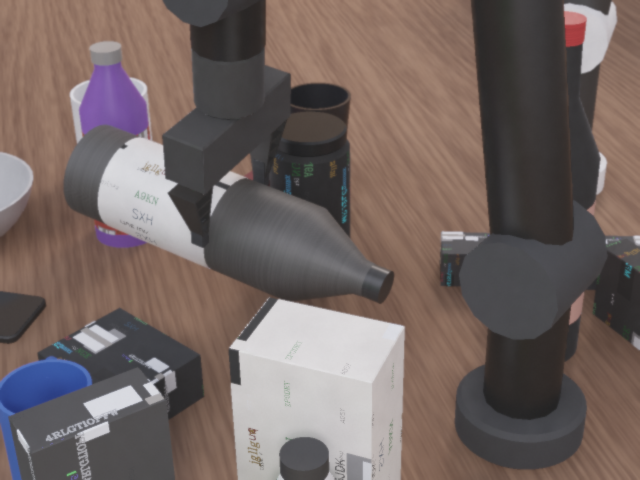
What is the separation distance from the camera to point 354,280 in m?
0.922

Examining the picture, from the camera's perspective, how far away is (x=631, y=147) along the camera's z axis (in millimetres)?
1312

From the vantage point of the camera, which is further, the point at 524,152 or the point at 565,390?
the point at 565,390

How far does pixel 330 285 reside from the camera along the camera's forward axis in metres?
0.925

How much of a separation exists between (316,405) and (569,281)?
0.666 ft

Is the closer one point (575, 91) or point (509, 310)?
point (509, 310)

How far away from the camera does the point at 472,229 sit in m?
1.153

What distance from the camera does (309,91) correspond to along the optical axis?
1.209 metres

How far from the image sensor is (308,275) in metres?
0.921

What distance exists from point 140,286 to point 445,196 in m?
0.358

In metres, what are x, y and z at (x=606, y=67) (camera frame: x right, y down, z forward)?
(0.398, -0.240, 1.526)

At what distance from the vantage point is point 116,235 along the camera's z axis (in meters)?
1.127

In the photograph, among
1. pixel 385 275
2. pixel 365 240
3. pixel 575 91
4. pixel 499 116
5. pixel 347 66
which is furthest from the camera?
pixel 347 66

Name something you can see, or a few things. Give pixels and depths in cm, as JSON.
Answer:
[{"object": "bottle", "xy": [240, 226], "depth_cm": 93.2}]

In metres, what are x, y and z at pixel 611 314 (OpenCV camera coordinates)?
(0.263, 0.067, 0.990)

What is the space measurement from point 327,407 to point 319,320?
62 mm

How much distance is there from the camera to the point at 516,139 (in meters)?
0.729

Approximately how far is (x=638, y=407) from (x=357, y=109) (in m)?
0.638
